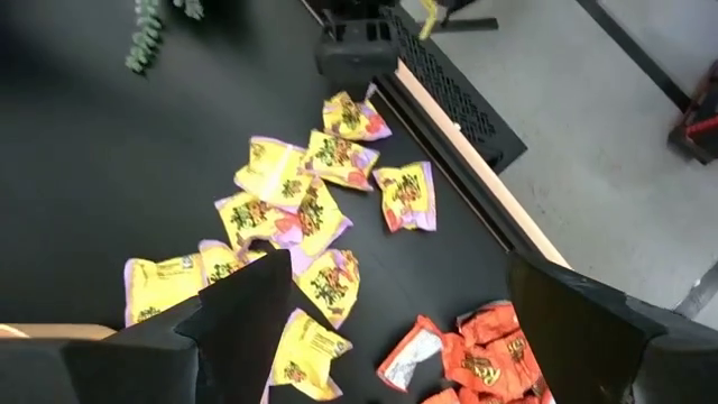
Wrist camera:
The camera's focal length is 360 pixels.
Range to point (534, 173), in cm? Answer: 132.8 cm
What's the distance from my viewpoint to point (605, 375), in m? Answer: 0.067 m
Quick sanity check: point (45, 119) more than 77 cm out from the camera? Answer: No
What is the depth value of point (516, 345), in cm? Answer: 35.0 cm
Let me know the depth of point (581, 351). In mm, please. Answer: 74 mm
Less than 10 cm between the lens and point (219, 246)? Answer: No
